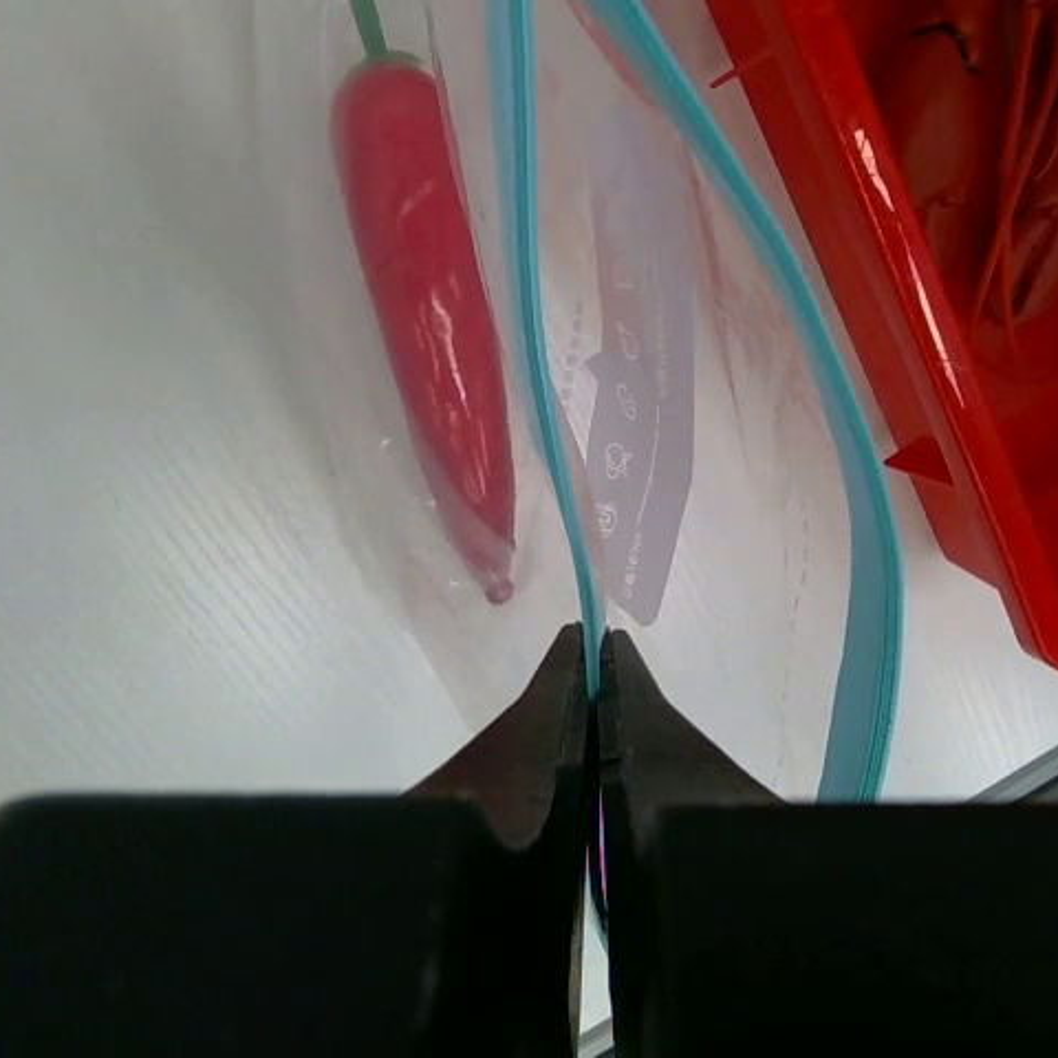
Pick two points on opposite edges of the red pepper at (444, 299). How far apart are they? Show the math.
Actual size ≈ 3.2 cm
Edges: (375, 314), (483, 291)
Size in pixels = √((483 − 375)² + (314 − 291)²) = 110 px
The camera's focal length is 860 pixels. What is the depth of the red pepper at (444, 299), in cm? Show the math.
Distance from the camera = focal length × actual size / size in pixels = 860 × 3.2 / 110 = 25.0 cm
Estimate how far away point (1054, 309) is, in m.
0.328
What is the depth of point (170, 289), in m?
0.257
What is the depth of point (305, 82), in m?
0.251
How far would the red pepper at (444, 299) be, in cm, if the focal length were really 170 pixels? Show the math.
Distance from the camera = focal length × actual size / size in pixels = 170 × 3.2 / 110 = 4.9 cm
